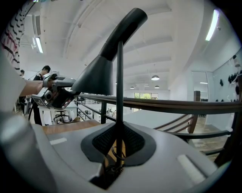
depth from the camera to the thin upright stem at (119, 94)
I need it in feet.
0.4 feet
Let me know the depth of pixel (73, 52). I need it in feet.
8.8 feet
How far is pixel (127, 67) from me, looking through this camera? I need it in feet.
15.7 feet
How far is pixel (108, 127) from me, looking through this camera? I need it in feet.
0.3 feet
